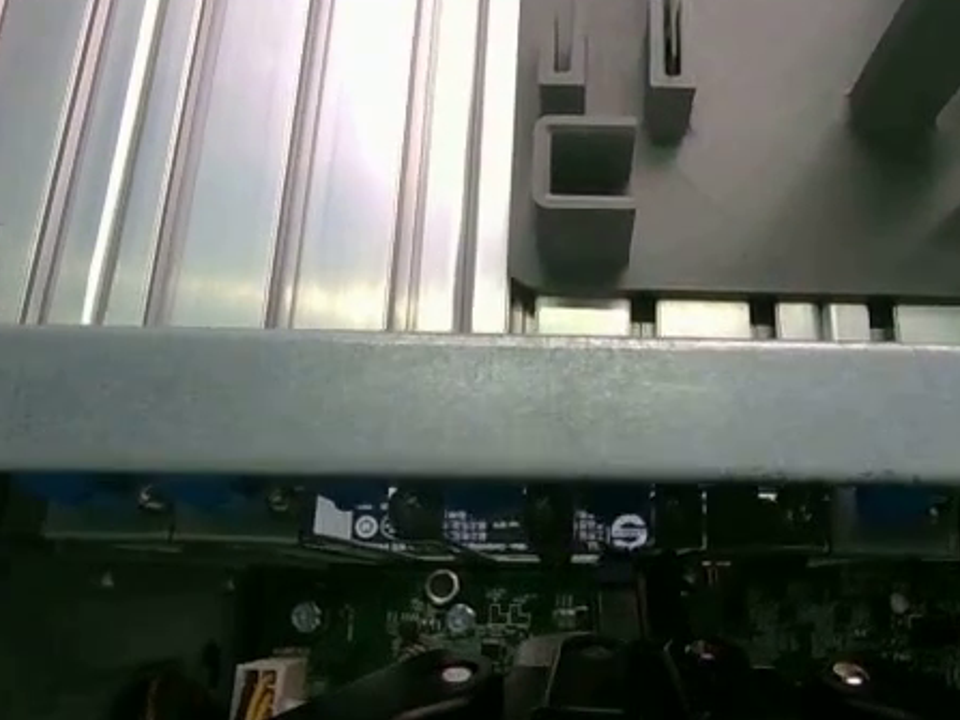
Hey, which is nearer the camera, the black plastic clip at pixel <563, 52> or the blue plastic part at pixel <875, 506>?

blue plastic part

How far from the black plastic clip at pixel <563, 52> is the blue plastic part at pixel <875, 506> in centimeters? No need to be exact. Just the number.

21

